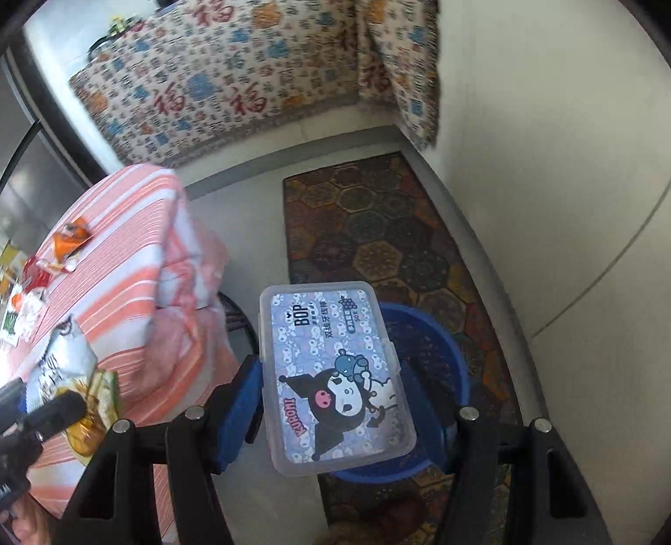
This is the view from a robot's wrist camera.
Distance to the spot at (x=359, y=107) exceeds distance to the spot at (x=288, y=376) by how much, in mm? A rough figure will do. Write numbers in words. seven hundred six millimetres
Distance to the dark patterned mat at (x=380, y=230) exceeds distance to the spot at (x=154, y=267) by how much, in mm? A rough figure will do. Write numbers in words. five hundred thirty-six millimetres
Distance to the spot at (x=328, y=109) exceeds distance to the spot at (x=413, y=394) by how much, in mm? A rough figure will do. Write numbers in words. seven hundred eight millimetres
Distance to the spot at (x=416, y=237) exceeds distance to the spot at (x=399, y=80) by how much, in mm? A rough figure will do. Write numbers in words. one hundred seventy-one millimetres
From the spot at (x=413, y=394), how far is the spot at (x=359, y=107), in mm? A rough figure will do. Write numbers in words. nine hundred fifty-two millimetres
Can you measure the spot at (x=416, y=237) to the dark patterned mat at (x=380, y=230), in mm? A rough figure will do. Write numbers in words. one hundred seven millimetres
